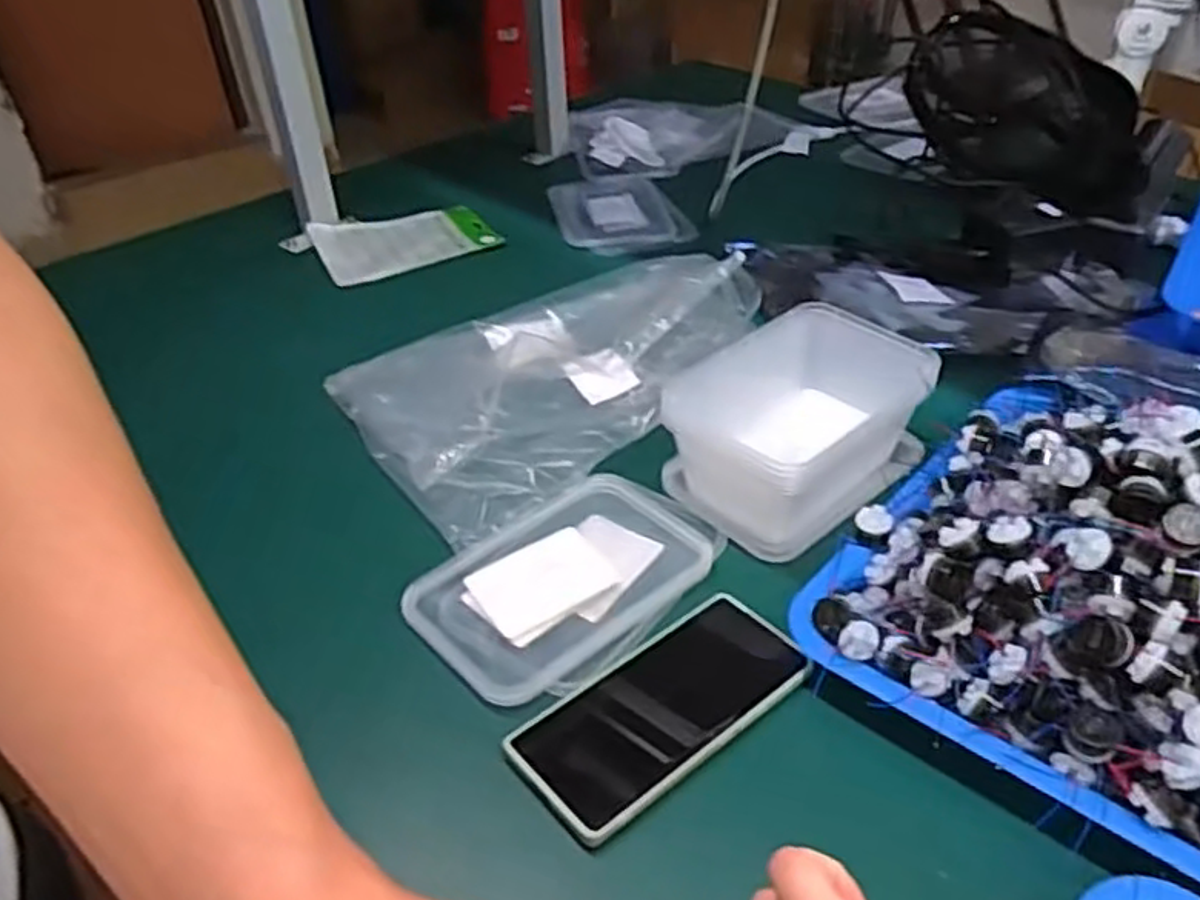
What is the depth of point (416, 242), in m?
0.90
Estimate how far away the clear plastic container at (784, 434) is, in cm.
61.1
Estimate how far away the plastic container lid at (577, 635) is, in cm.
55.7
